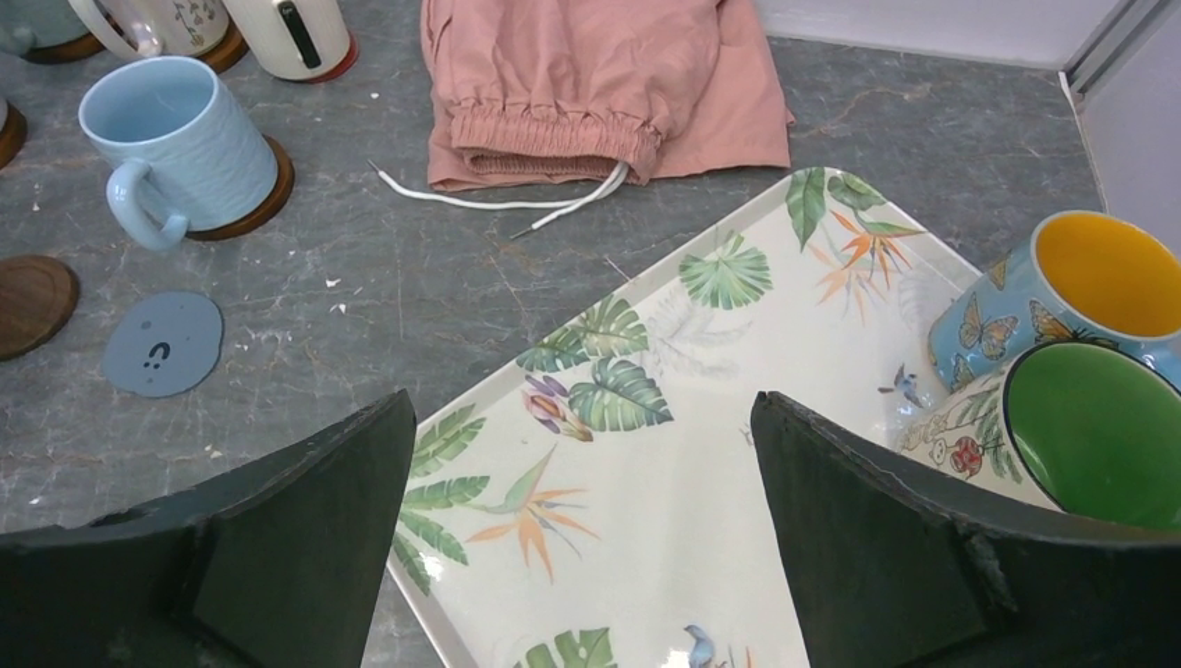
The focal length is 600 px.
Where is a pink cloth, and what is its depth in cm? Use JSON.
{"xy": [584, 84], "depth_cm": 47.2}
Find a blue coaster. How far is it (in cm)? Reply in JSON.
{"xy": [162, 354], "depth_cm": 42.6}
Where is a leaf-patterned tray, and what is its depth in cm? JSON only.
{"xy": [584, 557], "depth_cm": 36.0}
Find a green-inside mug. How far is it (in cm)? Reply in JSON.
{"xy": [1056, 432], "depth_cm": 35.9}
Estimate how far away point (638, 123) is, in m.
0.465
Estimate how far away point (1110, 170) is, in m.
0.553
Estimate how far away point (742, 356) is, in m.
0.422
